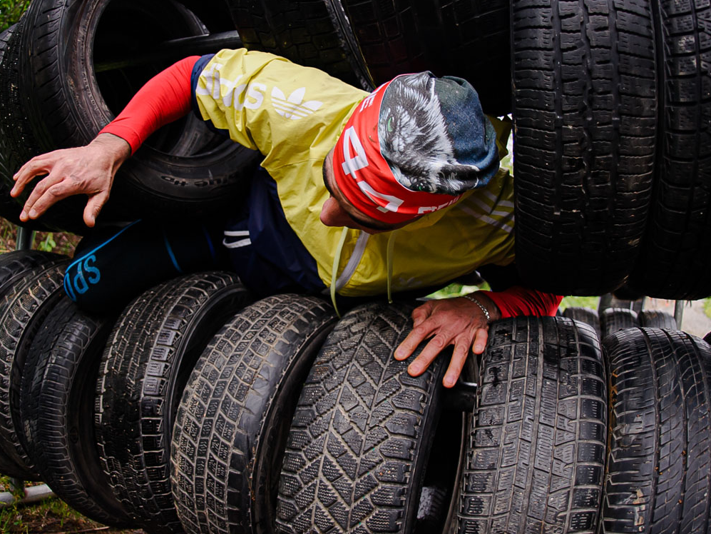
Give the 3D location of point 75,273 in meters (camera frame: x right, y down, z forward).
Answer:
(-0.83, 0.02, 2.22)

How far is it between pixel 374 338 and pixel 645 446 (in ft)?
1.95

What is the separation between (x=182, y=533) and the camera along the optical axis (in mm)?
2096

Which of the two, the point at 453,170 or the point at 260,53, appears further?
the point at 260,53

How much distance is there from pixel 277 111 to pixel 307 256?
431 mm

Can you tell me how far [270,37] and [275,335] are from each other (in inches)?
31.6

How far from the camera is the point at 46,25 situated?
205cm

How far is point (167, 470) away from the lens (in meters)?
1.95

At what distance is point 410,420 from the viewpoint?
1598 mm

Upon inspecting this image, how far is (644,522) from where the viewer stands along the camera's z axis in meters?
1.51

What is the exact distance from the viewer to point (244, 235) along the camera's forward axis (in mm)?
2158

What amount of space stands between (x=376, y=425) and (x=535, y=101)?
0.73 meters

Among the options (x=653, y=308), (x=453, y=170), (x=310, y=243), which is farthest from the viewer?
(x=653, y=308)

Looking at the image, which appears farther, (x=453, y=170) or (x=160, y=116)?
(x=160, y=116)

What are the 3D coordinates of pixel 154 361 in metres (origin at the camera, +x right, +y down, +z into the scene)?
(-0.52, 0.24, 1.95)

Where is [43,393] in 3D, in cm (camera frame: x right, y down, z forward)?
(-89, 35, 215)

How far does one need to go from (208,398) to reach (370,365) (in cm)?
40

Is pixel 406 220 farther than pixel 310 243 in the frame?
No

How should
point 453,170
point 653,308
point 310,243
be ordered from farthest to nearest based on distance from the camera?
point 653,308 → point 310,243 → point 453,170

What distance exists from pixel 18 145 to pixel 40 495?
154 centimetres

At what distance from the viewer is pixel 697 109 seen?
4.91ft

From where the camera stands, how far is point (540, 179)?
1.47 m

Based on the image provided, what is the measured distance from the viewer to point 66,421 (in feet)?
7.03
